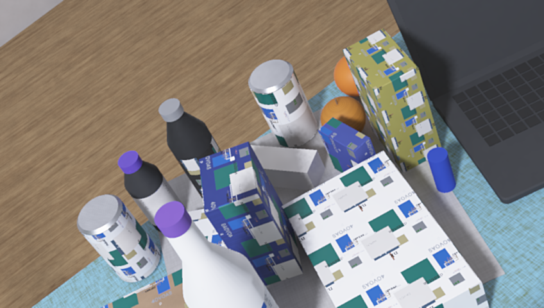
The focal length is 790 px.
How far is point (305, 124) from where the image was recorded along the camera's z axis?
113.5 cm

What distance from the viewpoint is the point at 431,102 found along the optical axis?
112.8 centimetres

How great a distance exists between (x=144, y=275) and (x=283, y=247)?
23.1 cm

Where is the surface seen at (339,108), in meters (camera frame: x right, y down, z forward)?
(0.094, -0.064, 1.098)

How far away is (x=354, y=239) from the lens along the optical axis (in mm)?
936

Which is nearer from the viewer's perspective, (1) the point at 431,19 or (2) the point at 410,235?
(2) the point at 410,235

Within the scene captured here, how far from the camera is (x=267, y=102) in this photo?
109.3 cm

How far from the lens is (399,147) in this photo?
1026mm

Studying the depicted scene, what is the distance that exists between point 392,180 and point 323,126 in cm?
12.9

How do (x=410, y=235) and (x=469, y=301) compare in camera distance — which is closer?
(x=469, y=301)

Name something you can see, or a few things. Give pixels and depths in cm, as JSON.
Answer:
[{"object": "box", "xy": [345, 145], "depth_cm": 101.5}, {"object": "block", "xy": [290, 167], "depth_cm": 108.1}, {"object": "can", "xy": [283, 102], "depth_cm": 109.3}]

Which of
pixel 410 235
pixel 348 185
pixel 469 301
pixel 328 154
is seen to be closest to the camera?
pixel 469 301

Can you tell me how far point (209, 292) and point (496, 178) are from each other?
41.8cm

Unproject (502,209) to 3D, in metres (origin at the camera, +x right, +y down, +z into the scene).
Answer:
(0.282, 0.068, 0.969)

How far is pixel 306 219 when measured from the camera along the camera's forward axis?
38.65 inches

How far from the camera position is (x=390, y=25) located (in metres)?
2.68

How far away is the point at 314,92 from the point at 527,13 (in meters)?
1.51

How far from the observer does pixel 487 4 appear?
3.584 ft
